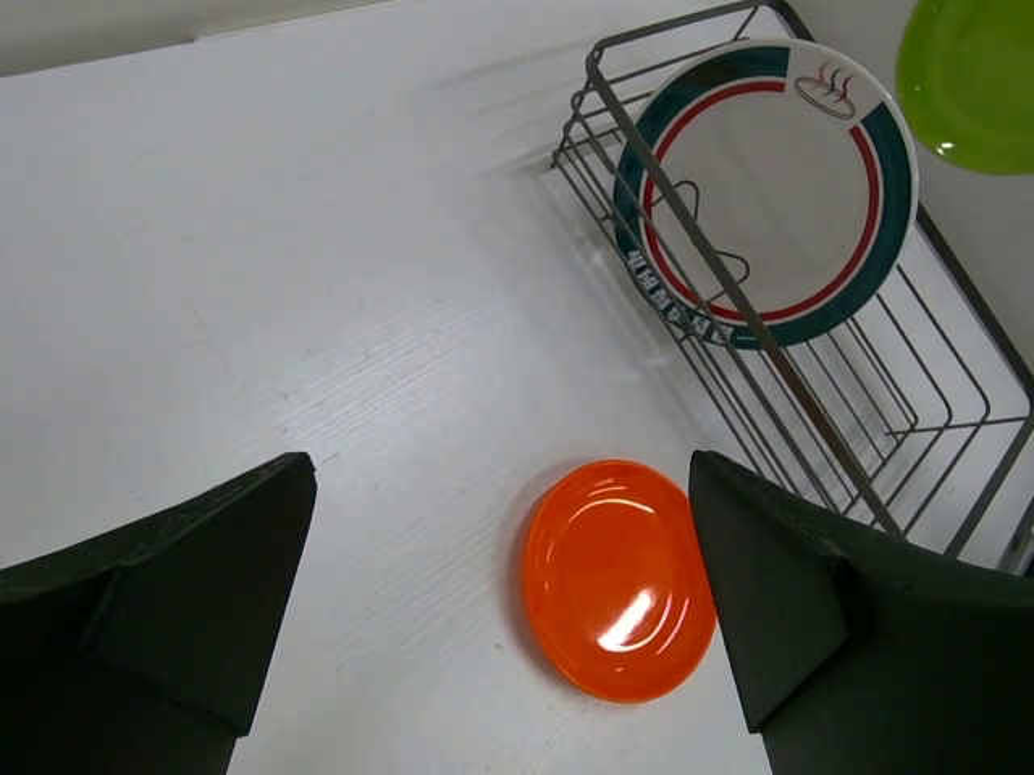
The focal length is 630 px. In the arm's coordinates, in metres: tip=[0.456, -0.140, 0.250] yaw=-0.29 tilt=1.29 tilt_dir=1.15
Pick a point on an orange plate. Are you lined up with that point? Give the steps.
Orange plate: pixel (619, 604)
Where the gripper would land, going straight down: (336, 566)
Offset right in the picture: about 0.181 m
Offset up in the picture: about -0.018 m
Picture right, in the arm's axes = (cos(yaw), sin(yaw)) = (cos(-0.29), sin(-0.29)) = (0.958, -0.286)
Picture up, in the arm's axes = (-sin(yaw), cos(yaw)) = (0.286, 0.958)
Move = offset right * picture right + offset up * picture up = 0.181 * (0.958, -0.286) + (-0.018) * (0.286, 0.958) = (0.168, -0.069) m
Target = tip + move = (0.456, -0.140) + (0.168, -0.069) = (0.624, -0.209) m
Length of the move = sqrt(0.168^2 + (-0.069)^2) = 0.182 m
Lined up (within 0.02 m)? 0.182 >= 0.02, so no
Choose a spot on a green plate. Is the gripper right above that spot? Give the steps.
Green plate: pixel (966, 49)
Where the gripper would land, going straight down: (336, 566)
Offset right in the picture: about 0.326 m
Offset up in the picture: about 0.308 m
Picture right, in the arm's axes = (cos(yaw), sin(yaw)) = (cos(-0.29), sin(-0.29)) = (0.958, -0.286)
Picture up, in the arm's axes = (-sin(yaw), cos(yaw)) = (0.286, 0.958)
Move = offset right * picture right + offset up * picture up = 0.326 * (0.958, -0.286) + 0.308 * (0.286, 0.958) = (0.400, 0.202) m
Target = tip + move = (0.456, -0.140) + (0.400, 0.202) = (0.856, 0.062) m
Length of the move = sqrt(0.400^2 + 0.202^2) = 0.448 m
Lined up (within 0.02 m)? 0.448 >= 0.02, so no
